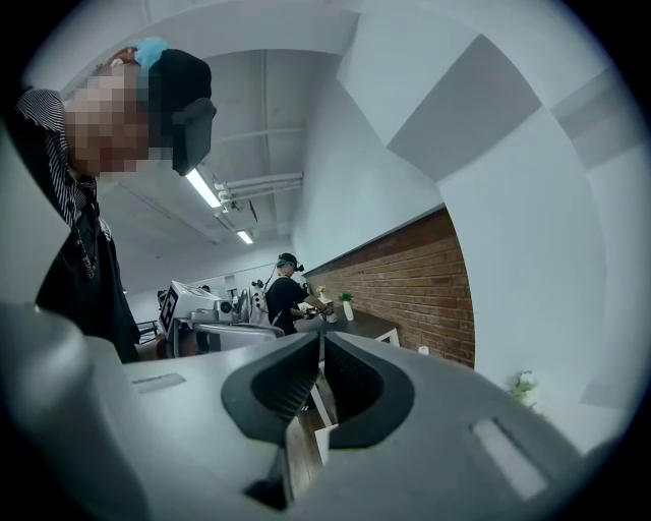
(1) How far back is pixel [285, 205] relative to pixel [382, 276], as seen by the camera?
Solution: Approx. 6.2 feet
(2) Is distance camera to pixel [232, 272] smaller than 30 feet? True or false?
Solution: True
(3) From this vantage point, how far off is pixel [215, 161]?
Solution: Approx. 5.1 feet
